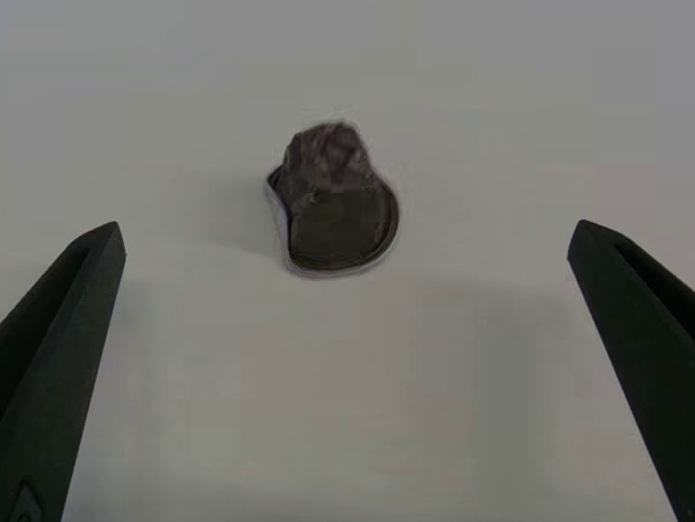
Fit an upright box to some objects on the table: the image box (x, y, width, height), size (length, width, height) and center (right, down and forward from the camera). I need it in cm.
crumpled dark brown object: [269, 121, 129, 150]; [3.0, 2.5, 3.0]; [-0.1, -1.4, 14.5] cm

